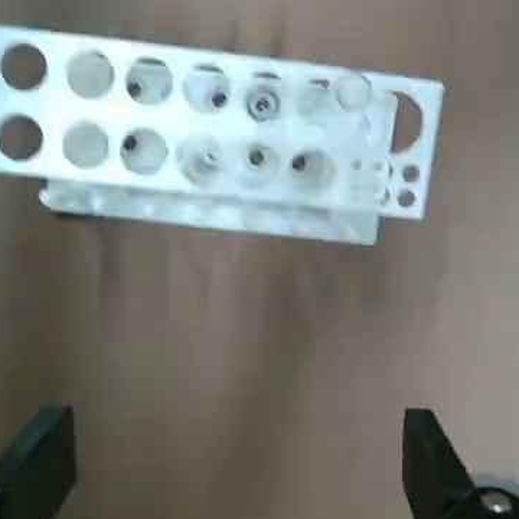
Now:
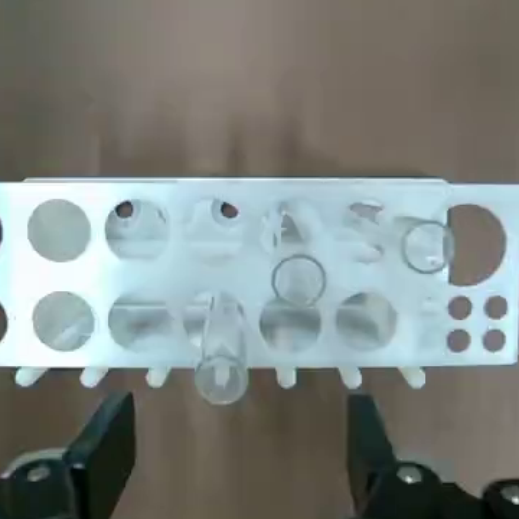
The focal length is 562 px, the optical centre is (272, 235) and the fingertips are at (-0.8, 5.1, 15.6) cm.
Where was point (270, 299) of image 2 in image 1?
[242, 146]
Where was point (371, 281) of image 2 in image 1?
[318, 141]
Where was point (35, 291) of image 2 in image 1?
[66, 118]
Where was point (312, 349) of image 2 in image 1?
[269, 188]
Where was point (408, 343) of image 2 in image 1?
[341, 193]
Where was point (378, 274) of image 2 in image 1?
[324, 136]
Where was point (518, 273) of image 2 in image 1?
[429, 149]
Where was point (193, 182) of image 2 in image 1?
[196, 49]
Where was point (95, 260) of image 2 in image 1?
[115, 100]
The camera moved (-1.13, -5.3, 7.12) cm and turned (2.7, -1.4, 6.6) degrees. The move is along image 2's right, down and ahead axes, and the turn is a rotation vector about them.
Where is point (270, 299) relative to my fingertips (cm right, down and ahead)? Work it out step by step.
Match in image 1: (242, 146)
Lens distortion: small
Without the rotation = (242, 146) rotated by (-2.7, 1.4, -6.6) degrees = (247, 176)
Parallax in y = 176 − 299 = -123 px
Pixels from centre = 176 − 235 = -59 px
Depth = (focal length × move down − pixels from centre × move ahead) ÷ parallax = (562 × (-5.3) − (-59) × 7.12) ÷ (-123) = (-2978.6 − (-420.08)) ÷ (-123) = -2558.52 ÷ (-123) = 20.8 cm
Right of the camera = (x − centre x) × depth ÷ focal length = (270 − 272) × 20.8 ÷ 562 = -0.1 cm
Down from the camera = (y − centre y) × depth ÷ focal length = (299 − 235) × 20.8 ÷ 562 = 2.4 cm
From the fingertips = (right, down, depth) − fingertips = (-0.1, 2.4, 20.8) − (-0.8, 5.1, 15.6) = (0.7, -2.7, 5.2) cm
Would the fingertips close on that exact spot? no
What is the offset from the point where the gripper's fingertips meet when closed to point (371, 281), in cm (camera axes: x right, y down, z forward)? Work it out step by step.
Match in image 1: (318, 141)
Lens distortion: small
Without the rotation = (318, 141) rotated by (-2.7, 1.4, -6.6) degrees = (322, 162)
Parallax in y = 162 − 281 = -119 px
Pixels from centre = 162 − 235 = -73 px
Depth = (focal length × move down − pixels from centre × move ahead) ÷ parallax = (562 × (-5.3) − (-73) × 7.12) ÷ (-119) = (-2978.6 − (-519.76)) ÷ (-119) = -2458.84 ÷ (-119) = 20.7 cm
Right of the camera = (x − centre x) × depth ÷ focal length = (371 − 272) × 20.7 ÷ 562 = 3.6 cm
Down from the camera = (y − centre y) × depth ÷ focal length = (281 − 235) × 20.7 ÷ 562 = 1.7 cm
From the fingertips = (right, down, depth) − fingertips = (3.6, 1.7, 20.7) − (-0.8, 5.1, 15.6) = (4.4, -3.4, 5.1) cm
Would the fingertips close on that exact spot? no
